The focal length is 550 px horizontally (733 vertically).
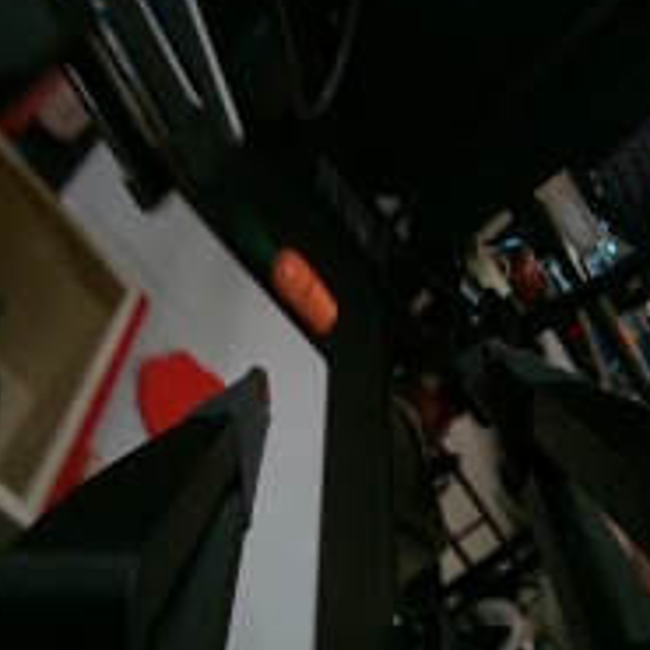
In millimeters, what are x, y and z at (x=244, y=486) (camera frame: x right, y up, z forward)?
(-18, -27, 127)

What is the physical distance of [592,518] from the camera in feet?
0.37

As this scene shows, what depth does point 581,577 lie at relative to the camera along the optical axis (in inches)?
4.18

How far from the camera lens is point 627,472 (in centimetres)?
8.2

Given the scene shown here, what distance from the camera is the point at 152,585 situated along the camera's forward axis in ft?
0.26

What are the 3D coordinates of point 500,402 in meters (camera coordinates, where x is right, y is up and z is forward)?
(0.044, -0.014, 0.135)

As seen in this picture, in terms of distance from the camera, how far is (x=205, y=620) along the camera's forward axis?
110 millimetres

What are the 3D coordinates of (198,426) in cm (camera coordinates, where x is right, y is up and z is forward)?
(-2.5, -1.5, 11.2)

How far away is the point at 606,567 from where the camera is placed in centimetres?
10.7

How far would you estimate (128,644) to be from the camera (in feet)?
0.24

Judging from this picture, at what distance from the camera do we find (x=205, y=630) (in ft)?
0.36

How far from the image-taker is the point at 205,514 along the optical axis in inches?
4.02
